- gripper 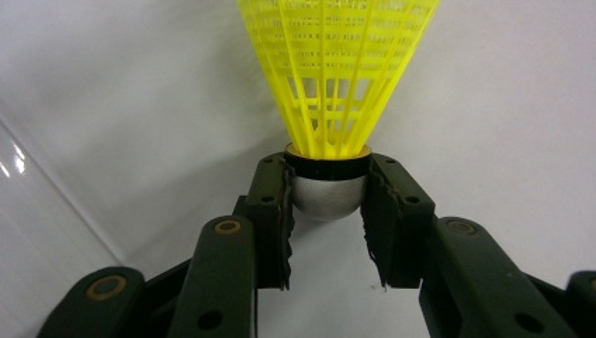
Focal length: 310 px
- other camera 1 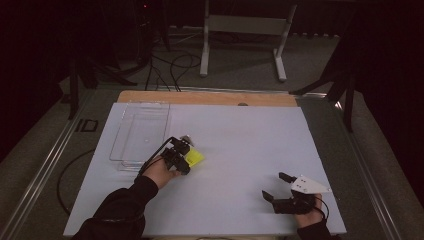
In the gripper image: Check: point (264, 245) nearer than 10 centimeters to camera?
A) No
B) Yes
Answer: B
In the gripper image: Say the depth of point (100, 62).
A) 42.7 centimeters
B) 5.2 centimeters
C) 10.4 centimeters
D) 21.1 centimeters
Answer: C
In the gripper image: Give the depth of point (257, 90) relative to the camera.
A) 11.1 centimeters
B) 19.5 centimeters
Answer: A
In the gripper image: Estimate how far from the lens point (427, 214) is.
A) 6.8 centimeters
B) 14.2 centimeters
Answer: A
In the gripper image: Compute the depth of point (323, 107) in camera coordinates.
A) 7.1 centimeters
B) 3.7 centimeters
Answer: A
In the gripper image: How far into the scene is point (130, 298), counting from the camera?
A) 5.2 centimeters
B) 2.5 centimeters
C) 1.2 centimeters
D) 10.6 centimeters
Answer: A
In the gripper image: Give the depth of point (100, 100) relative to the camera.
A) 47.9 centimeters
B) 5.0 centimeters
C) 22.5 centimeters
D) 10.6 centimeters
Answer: D
